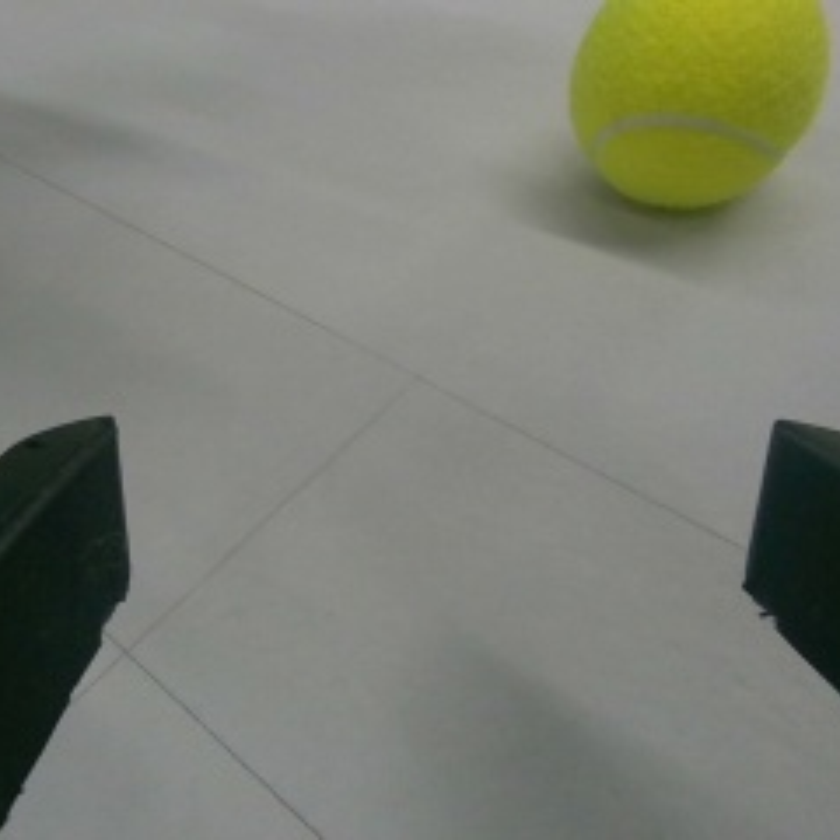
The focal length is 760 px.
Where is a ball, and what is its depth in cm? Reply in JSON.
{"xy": [698, 96], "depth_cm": 18.8}
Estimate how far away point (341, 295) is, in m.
0.215
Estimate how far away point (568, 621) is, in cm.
14.8
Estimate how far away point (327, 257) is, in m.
0.226
